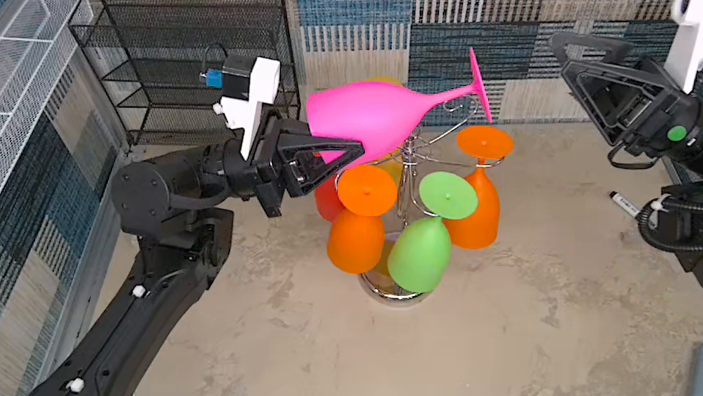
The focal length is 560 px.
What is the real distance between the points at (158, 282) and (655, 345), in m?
0.80
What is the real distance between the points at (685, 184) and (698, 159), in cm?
4.2
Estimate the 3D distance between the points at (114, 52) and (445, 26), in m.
0.65
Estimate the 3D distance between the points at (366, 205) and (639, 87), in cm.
34.2
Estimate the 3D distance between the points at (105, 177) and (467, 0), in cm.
84.2
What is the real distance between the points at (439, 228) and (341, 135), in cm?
25.8
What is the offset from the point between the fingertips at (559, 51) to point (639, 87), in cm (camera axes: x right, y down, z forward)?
5.0, 4.0, -4.4
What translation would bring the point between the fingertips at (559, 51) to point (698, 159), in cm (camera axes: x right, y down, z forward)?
13.1, 9.6, 1.1
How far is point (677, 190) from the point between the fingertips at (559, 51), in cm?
17.6
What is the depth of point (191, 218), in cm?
53.9
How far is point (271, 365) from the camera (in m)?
0.91
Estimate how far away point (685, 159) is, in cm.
51.6
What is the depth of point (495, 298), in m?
0.98
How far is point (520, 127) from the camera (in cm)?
126.7
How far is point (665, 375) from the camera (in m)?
0.89
